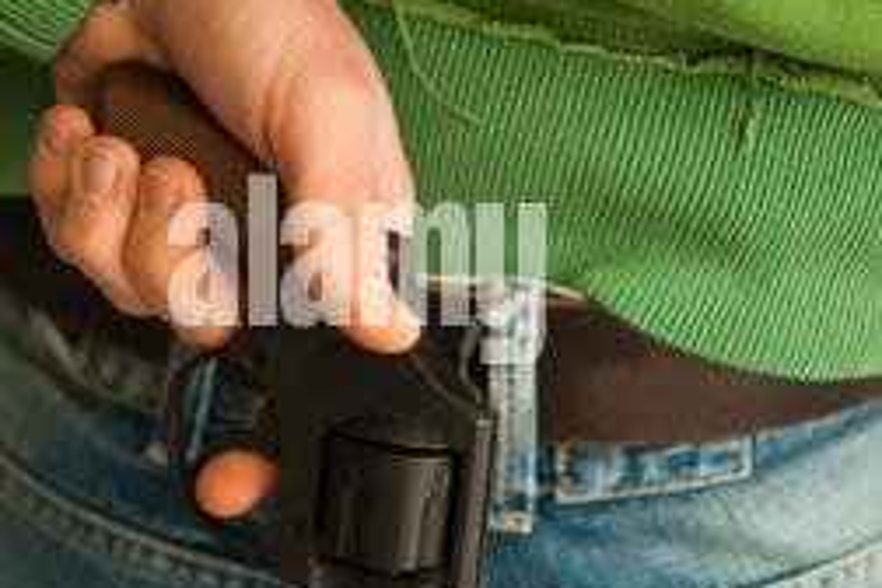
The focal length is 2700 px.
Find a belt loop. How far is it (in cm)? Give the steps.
Position in the image: (512, 393)
Edges: (512, 278), (516, 533)
Apparent span = √((516 − 512)² + (533 − 278)²) = 255 px
Actual span ≈ 5.9 cm
Depth = focal length × actual span / apparent span = 2700 × 5.9 / 255 = 62.5 cm
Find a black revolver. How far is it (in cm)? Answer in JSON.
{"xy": [341, 453], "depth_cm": 61.4}
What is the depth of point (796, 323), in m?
0.61
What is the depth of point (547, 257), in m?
0.61
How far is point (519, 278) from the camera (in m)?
0.61
